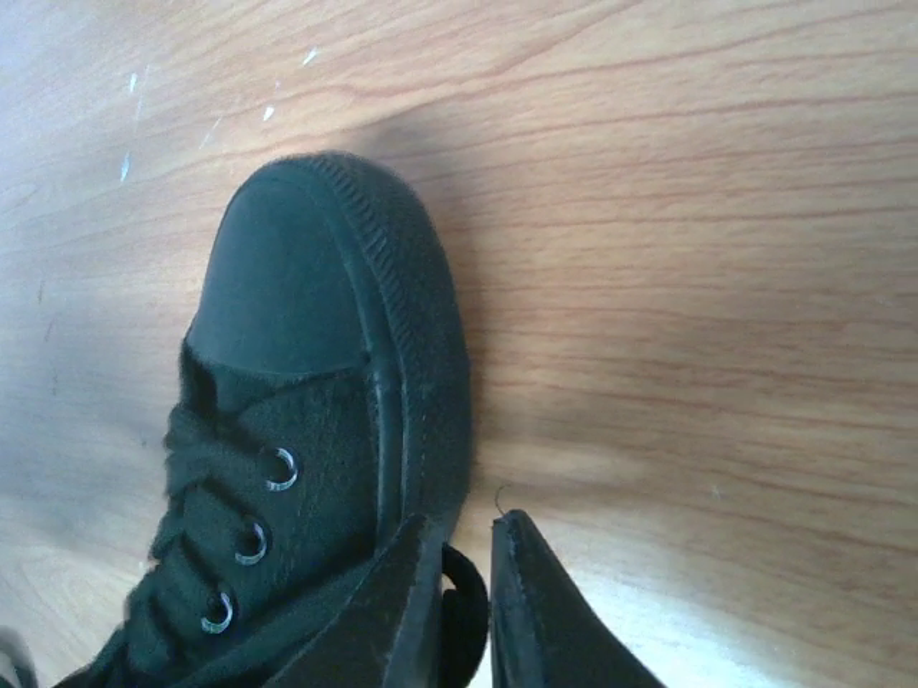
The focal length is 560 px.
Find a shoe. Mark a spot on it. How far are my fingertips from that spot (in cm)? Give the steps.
Where the fingertips would meet: at (465, 542), depth ≈ 9.5 cm
Shoe: at (320, 422), depth ≈ 11.4 cm
Ahead = object depth - fingertip depth = 11.4 - 9.5 = 1.9 cm
Right of the fingertips ≈ -2.9 cm
Down from the fingertips ≈ -1.8 cm
Distance = √(ahead² + right² + down²) = √(1.9² + (-2.9)² + (-1.8)²) = 3.9 cm
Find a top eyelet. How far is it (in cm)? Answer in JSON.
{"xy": [281, 455], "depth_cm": 11.5}
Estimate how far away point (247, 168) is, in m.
0.20
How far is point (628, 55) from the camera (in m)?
0.12
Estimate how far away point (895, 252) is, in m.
0.10
